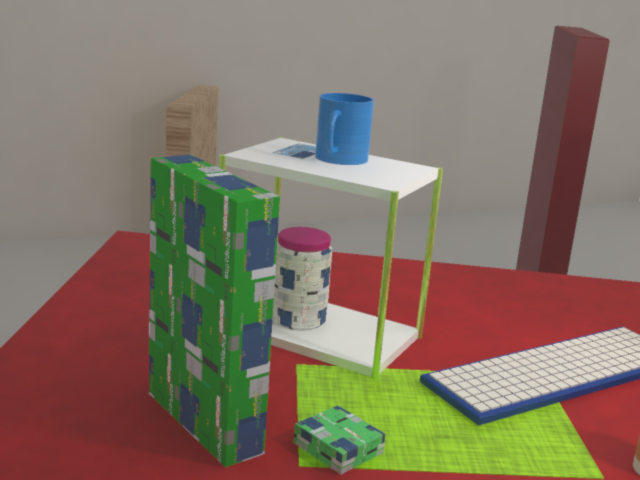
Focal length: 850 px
1. Could you work out the distance between the box seen at (212, 303) and the point at (274, 326)?
A. 1.3 ft
B. 0.6 ft
A.
2. How far is the card seen at (297, 151) located from the jar seen at (302, 278)?
A. 1.2 ft
B. 0.6 ft
C. 0.4 ft
D. 0.2 ft
B.
3. Which is at less depth: the point at (474, 432) or the card seen at (297, 151)?
A. the point at (474, 432)
B. the card seen at (297, 151)
A.
4. How far does the camera sit from the jar seen at (302, 278)?
A. 4.3 ft
B. 7.6 ft
C. 13.5 ft
A.
5. Distance of the keyboard seen at (538, 375) from the lens?
A. 7.7 ft
B. 4.1 ft
B.
6. Distance from camera: which is greater, the point at (274, 326) or the box seen at (212, 303)?
A. the box seen at (212, 303)
B. the point at (274, 326)
B.
